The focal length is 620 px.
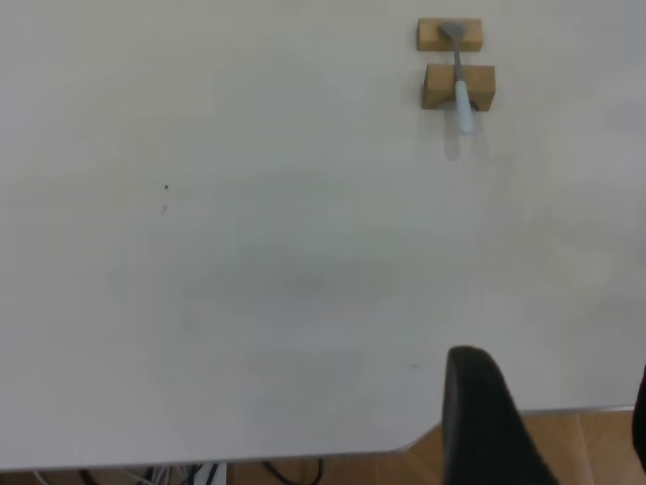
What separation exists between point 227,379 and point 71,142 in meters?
0.281

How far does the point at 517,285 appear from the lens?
0.506 m

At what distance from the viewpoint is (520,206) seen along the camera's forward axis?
21.33 inches

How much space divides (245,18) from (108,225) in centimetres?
27.2

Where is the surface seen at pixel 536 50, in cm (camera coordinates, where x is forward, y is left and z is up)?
(62.9, -20.8, 20.2)

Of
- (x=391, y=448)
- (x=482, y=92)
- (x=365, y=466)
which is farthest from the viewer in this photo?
(x=365, y=466)

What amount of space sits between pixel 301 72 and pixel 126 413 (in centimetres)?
36.0

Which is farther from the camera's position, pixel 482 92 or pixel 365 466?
pixel 365 466

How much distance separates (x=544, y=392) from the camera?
1.521 ft

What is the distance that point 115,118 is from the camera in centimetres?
59.7

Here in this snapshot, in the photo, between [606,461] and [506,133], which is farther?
[606,461]

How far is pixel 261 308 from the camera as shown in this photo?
500 millimetres

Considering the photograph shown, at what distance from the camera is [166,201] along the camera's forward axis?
0.551 meters

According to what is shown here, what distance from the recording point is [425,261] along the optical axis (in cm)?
51.8

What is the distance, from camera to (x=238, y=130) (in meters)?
0.588

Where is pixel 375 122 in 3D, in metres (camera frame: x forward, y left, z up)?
(0.590, -0.044, 0.121)

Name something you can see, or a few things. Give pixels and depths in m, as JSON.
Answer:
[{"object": "spoon", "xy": [461, 96], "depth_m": 0.562}]

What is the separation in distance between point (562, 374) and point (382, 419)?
141 millimetres
